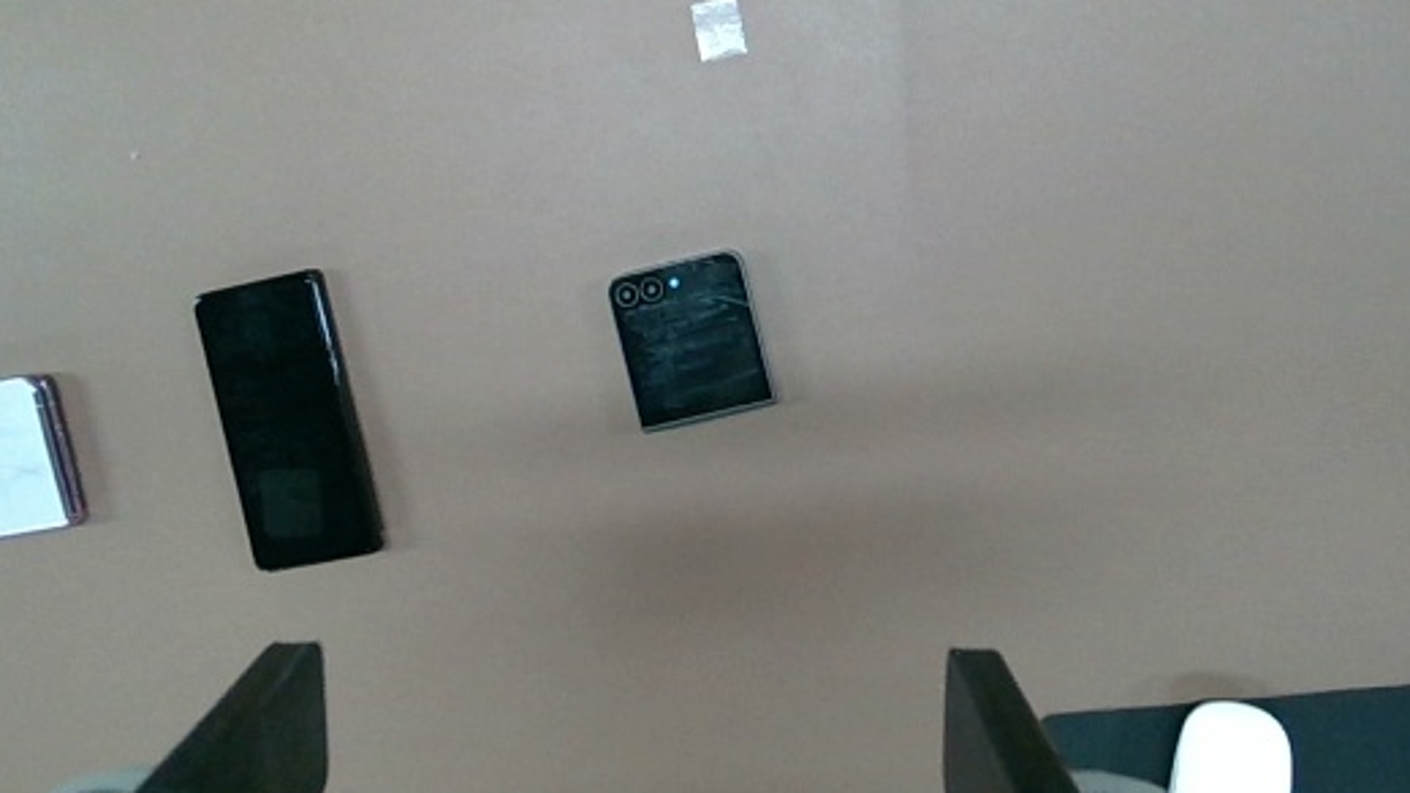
The small pale lavender phone at pixel 1,457 sits 58.0cm from the camera.
The breadth of the long slim black phone at pixel 283,419 is about 7.4cm.
Physically, the long slim black phone at pixel 283,419 is about 15.7cm in length.
